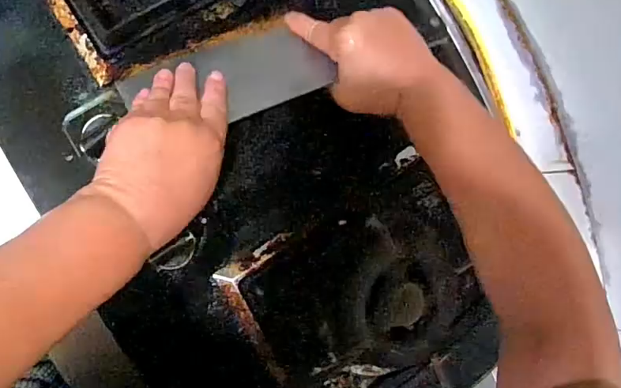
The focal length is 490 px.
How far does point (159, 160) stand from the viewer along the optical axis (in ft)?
0.97

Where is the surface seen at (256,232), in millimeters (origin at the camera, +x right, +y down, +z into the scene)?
(-47, 33, 419)

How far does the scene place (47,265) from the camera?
0.24m

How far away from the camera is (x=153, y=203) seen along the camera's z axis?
0.29m

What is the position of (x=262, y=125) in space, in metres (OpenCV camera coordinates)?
(-0.042, -0.061, 0.437)

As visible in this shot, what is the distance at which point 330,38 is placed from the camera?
390mm

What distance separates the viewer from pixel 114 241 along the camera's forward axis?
0.888 feet

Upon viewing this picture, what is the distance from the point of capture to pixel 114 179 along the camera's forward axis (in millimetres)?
287

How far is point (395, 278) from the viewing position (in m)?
0.45

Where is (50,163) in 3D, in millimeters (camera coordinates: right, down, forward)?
(-213, -28, 362)

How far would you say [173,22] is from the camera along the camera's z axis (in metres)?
0.40

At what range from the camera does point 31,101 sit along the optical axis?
356 mm
